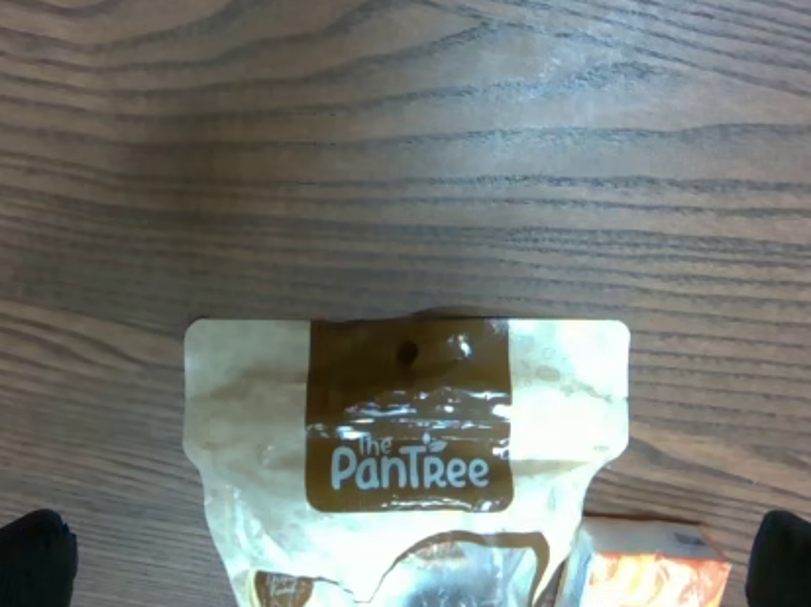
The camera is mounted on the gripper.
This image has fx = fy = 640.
Only counting the approach direction, the beige PanTree pouch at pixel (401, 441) is forward of the fingertip plane by four inches.
